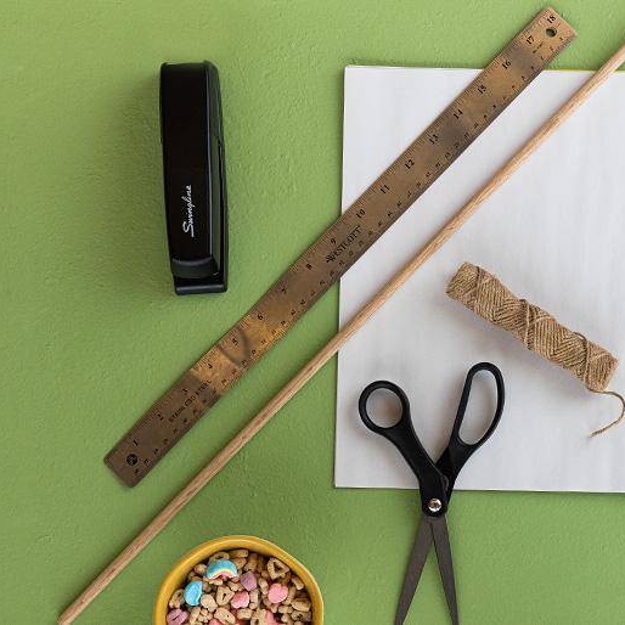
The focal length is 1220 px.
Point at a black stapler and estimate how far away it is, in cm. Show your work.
Position in the image: (193, 175)
Edges: (189, 63), (201, 292)
Apparent size = sqrt((201 - 189)**2 + (292 - 63)**2) = 229 px
Actual size ~ 15.9 cm
Distance = focal length * actual size / apparent size = 1220 * 15.9 / 229 = 84.7 cm
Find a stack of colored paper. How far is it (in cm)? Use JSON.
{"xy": [606, 271], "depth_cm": 88.9}
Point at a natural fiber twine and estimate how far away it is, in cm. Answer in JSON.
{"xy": [536, 330], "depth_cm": 85.8}
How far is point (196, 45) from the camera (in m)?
0.89
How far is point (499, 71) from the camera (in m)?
0.89
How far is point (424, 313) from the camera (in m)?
0.88
